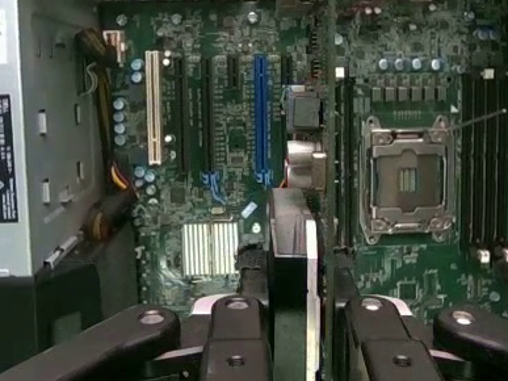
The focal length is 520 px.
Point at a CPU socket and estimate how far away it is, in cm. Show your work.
Location: (406, 168)
Edges: (406, 130), (408, 233)
Size in the image = sqrt((408 - 406)^2 + (233 - 130)^2) = 103 px
Physical size: about 8.3 cm
Depth = focal length * physical size / size in the image = 520 * 8.3 / 103 = 41.9 cm
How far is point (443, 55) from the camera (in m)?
0.407
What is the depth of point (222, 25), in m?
0.399
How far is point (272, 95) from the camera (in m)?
0.402
